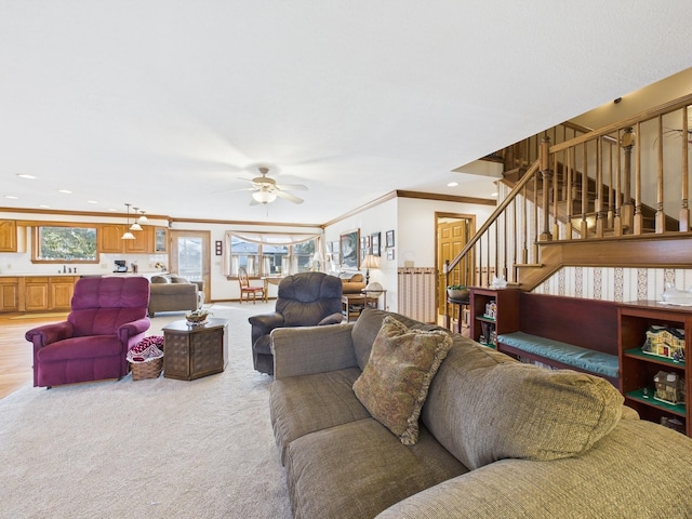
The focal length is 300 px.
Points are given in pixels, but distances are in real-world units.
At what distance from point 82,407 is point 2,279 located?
6642 millimetres

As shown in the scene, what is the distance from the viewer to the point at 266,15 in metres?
1.50

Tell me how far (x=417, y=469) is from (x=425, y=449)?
0.42ft

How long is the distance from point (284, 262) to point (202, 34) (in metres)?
7.90

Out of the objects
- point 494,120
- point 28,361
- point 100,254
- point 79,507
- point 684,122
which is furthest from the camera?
point 100,254

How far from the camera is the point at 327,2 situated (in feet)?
4.68

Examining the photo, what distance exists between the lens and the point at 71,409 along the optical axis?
7.68 feet

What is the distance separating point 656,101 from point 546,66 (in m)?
3.37

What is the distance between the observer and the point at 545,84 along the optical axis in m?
2.08

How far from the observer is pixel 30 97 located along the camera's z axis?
2230 mm

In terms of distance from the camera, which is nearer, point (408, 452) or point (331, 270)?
point (408, 452)

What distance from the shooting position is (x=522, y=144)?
175 inches

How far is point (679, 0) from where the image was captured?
1.40 m

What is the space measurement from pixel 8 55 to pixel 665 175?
5926 mm

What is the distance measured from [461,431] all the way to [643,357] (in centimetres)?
158

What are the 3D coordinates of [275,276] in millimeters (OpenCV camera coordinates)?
(-2150, 509, 9031)

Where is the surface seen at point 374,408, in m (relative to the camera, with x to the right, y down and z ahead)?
(0.13, 0.67, 1.34)

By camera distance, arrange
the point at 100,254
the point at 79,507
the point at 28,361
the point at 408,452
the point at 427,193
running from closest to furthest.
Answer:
the point at 408,452
the point at 79,507
the point at 28,361
the point at 427,193
the point at 100,254

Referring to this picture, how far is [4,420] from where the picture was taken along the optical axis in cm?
217

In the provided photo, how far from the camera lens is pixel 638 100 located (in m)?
4.00

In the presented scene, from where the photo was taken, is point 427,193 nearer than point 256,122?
No

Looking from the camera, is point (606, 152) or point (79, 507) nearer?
point (79, 507)

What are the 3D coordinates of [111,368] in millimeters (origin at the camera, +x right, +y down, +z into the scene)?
(-2217, 1029, 2818)
